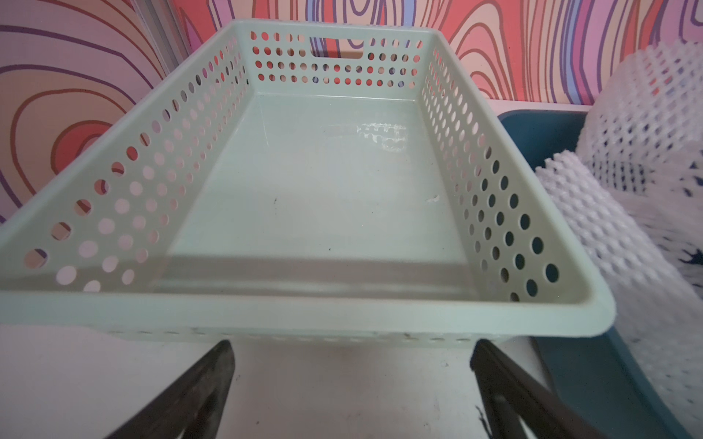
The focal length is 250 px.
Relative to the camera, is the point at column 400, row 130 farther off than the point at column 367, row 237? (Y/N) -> Y
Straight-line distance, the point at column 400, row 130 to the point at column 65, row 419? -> Around 0.335 meters
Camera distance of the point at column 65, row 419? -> Around 0.127 meters
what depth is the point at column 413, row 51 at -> Around 0.301 meters
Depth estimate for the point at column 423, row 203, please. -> Around 0.228 meters
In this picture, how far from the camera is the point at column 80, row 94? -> Around 0.258 meters
